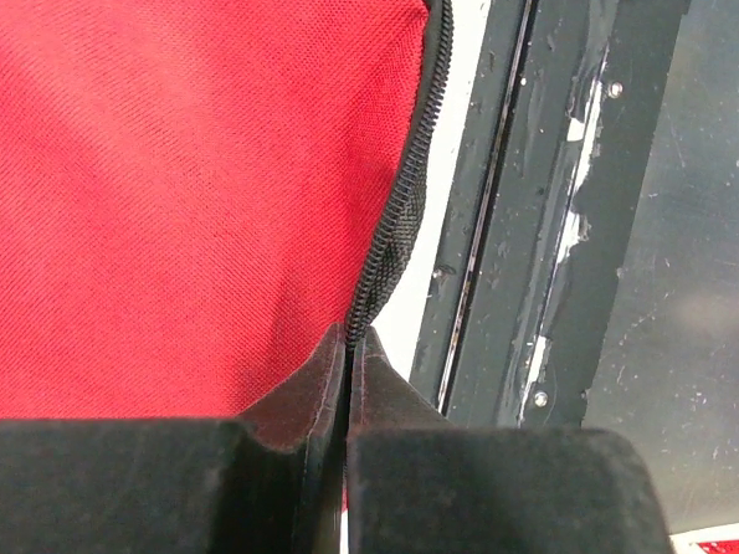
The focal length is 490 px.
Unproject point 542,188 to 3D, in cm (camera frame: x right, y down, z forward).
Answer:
(12.7, -6.6, 35.6)

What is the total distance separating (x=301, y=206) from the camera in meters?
0.16

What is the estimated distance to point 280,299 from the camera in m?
0.17

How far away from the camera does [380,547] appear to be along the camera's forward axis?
0.095 ft

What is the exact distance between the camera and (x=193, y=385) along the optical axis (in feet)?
0.55

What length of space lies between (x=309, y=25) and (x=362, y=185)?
53mm

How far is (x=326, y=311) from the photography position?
0.531 ft

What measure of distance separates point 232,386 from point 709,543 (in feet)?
1.63

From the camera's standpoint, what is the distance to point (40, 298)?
0.16 metres

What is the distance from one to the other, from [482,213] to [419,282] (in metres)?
0.07

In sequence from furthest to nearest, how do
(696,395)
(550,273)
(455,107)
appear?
(696,395) > (550,273) > (455,107)

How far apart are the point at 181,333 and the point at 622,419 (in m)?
0.39

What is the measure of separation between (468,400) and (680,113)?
28.0 cm

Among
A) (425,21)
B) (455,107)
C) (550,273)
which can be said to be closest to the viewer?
(425,21)

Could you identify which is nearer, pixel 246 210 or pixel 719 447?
pixel 246 210

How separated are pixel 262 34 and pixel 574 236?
0.29 meters

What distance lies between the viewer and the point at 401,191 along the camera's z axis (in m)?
0.14

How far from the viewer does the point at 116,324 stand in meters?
0.16

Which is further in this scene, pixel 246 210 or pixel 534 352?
pixel 534 352

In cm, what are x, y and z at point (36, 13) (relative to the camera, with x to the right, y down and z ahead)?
(-10.0, -7.9, 14.5)

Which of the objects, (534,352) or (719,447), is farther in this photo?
(719,447)

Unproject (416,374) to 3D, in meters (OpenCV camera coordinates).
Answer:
(0.034, 0.071, 0.353)

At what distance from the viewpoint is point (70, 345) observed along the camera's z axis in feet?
0.53
